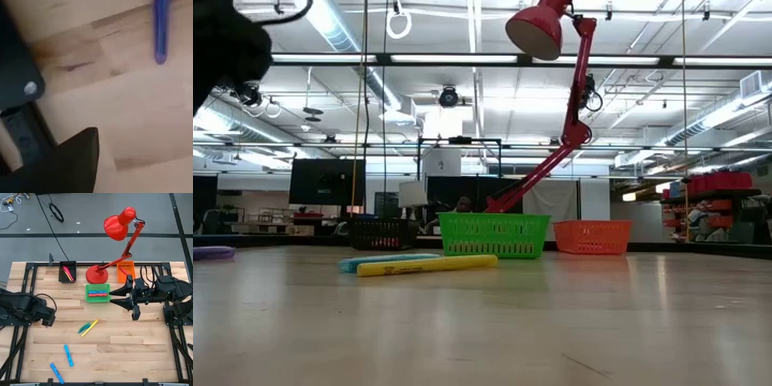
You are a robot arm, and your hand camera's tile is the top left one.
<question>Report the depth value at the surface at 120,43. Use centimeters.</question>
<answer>21.7 centimeters</answer>
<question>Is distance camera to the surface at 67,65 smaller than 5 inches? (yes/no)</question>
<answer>no</answer>
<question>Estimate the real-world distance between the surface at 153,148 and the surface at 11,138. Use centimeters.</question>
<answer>11.9 centimeters</answer>
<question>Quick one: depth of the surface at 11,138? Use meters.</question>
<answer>0.244 meters</answer>
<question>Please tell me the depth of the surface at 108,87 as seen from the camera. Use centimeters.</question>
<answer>23.5 centimeters</answer>
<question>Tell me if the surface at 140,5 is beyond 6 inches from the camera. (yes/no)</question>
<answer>yes</answer>
